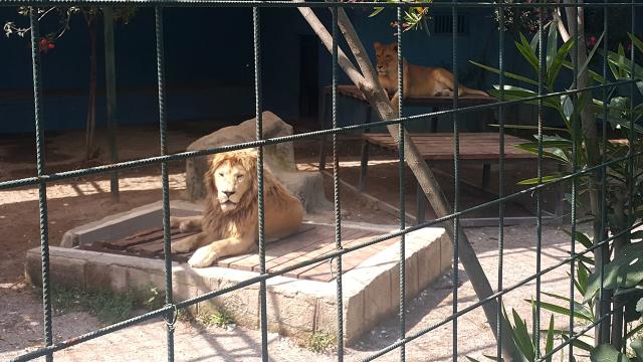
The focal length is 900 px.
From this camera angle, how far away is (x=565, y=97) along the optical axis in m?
3.17

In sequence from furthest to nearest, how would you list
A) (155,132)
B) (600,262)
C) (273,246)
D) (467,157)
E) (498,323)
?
(155,132)
(467,157)
(273,246)
(600,262)
(498,323)

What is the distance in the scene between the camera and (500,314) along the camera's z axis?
2678 millimetres

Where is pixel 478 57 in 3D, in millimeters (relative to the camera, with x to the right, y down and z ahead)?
(2194, -1717, 12508)

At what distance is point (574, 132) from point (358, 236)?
3258mm

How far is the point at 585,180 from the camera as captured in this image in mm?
3480

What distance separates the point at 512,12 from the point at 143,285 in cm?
691

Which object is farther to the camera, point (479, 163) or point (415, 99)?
point (415, 99)

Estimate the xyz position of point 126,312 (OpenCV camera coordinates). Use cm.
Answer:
(-115, 77, 528)

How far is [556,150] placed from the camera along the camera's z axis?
3461 millimetres

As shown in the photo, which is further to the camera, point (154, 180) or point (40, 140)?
point (154, 180)

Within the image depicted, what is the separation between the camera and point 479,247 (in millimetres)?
6816

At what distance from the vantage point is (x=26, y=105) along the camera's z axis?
1310 centimetres

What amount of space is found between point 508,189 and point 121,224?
413 cm

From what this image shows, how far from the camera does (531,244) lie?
7027 mm

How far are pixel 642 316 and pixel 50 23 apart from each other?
38.4 feet

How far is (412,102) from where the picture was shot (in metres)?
9.73

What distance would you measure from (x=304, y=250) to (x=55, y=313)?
160cm

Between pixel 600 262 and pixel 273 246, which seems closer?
pixel 600 262

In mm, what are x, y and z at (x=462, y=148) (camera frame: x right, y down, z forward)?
(1234, -285, 7836)

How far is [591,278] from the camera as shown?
3182 mm

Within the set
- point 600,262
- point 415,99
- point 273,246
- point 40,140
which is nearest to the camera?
point 40,140

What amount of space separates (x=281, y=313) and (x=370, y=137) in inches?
139
